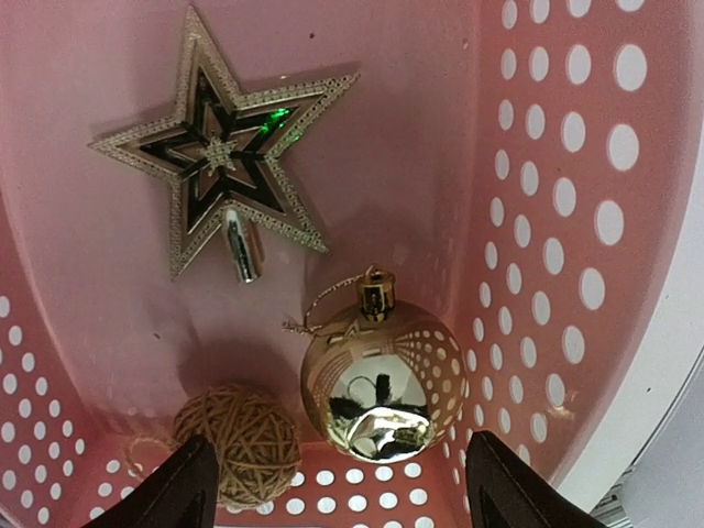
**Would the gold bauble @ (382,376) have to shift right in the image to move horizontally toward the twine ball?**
No.

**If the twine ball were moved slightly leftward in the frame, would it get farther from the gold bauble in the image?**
Yes.

